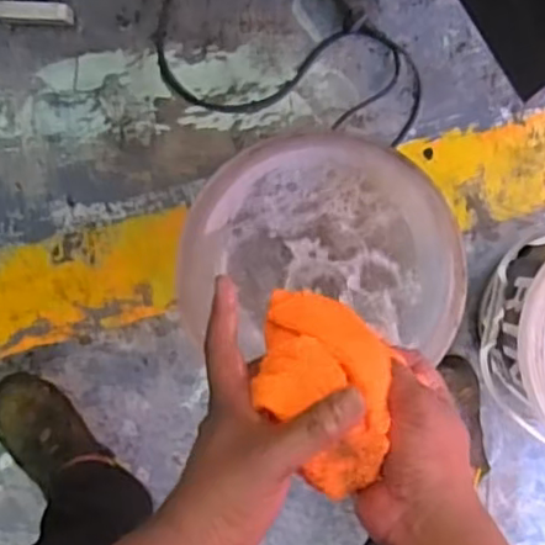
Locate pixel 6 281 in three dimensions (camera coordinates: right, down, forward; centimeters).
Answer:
(-39.1, 1.4, 118.5)

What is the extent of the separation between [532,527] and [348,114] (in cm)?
68.6

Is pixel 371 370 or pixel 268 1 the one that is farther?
pixel 268 1

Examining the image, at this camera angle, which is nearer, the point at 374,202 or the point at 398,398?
the point at 398,398

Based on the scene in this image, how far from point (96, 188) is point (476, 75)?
58.6cm

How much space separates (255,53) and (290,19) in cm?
7.1

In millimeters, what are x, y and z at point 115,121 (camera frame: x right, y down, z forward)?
(-229, -221, 1160)

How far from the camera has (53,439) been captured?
1.119 metres

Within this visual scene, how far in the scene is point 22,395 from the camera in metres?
1.149

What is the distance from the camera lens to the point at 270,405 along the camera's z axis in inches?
17.57

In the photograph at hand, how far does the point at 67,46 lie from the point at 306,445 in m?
0.903

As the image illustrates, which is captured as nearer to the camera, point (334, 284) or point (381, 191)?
point (334, 284)

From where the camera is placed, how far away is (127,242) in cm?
117.4

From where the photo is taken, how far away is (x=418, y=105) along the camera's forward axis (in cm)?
114.3

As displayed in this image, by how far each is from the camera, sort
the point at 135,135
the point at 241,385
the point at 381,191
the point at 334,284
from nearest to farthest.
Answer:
the point at 241,385 < the point at 334,284 < the point at 381,191 < the point at 135,135

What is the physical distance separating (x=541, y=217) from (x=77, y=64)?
2.369 feet

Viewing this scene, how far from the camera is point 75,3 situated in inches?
45.40

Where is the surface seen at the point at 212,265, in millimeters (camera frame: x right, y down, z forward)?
(-78, -9, 1032)

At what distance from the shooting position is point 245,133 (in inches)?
45.74

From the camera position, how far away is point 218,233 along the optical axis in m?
1.044

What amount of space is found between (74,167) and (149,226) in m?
0.138

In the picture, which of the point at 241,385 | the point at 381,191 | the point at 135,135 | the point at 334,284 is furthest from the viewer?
the point at 135,135

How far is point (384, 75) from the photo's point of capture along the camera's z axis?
1.144 metres
